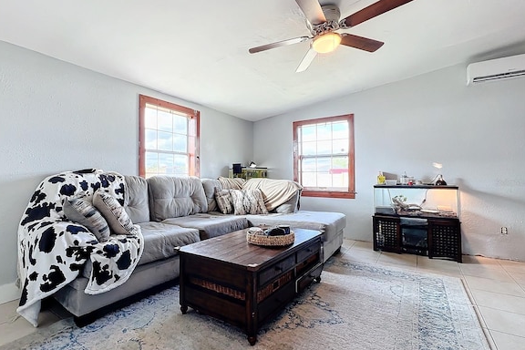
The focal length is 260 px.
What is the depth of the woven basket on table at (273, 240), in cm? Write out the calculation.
Edge pixels: (246, 237), (294, 240)
True size ≈ 38.8 cm
Size in the image = √((294 − 246)² + (240 − 237)²) = 48 px
Distance from the camera = focal length × true size ÷ size in the image = 260 × 38.8 ÷ 48 = 210.2 cm
